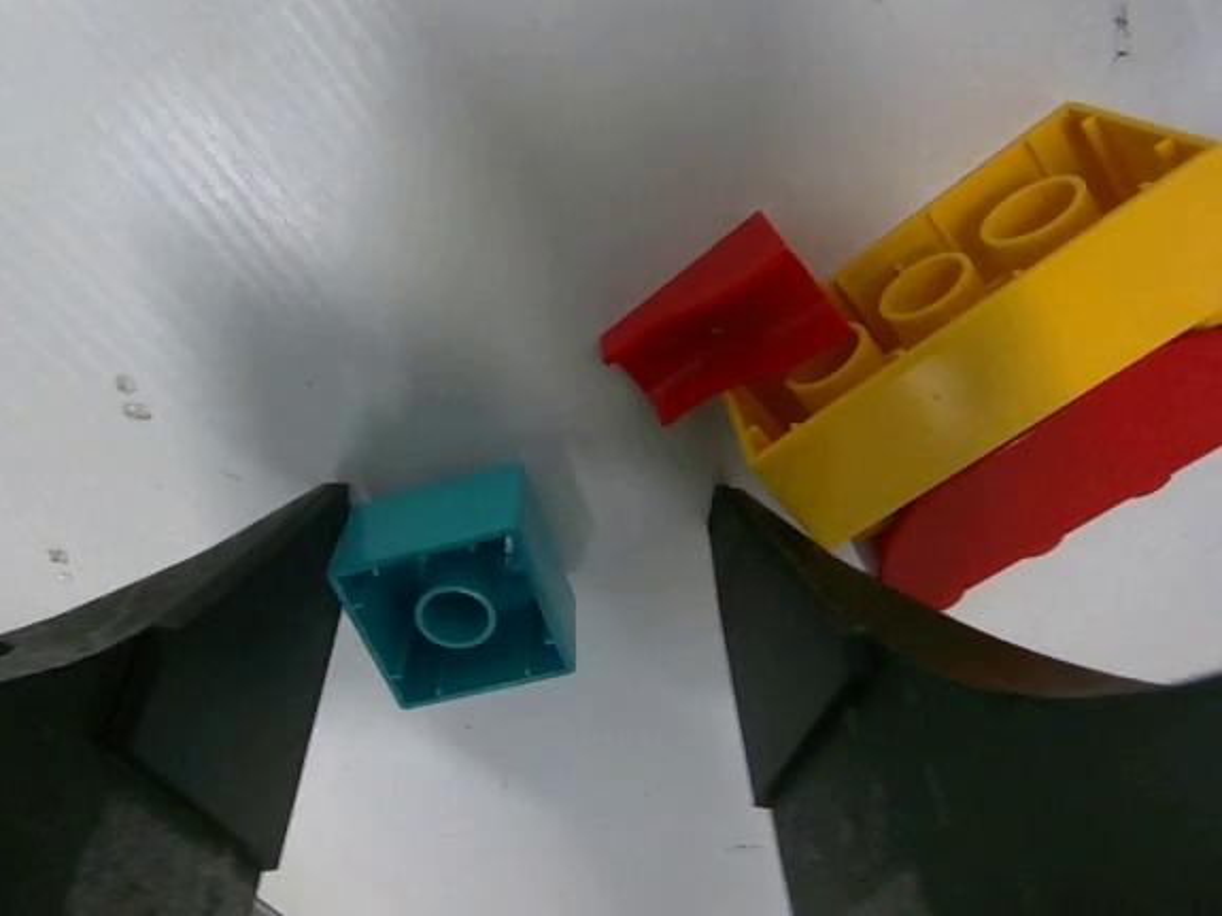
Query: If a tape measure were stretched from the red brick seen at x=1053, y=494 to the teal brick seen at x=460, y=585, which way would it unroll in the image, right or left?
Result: Left
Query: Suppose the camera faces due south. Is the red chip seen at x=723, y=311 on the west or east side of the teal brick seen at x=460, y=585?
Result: West
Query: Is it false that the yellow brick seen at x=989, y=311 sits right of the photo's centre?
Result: No
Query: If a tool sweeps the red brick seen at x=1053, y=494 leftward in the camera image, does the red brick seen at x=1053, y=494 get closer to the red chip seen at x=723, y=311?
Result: Yes
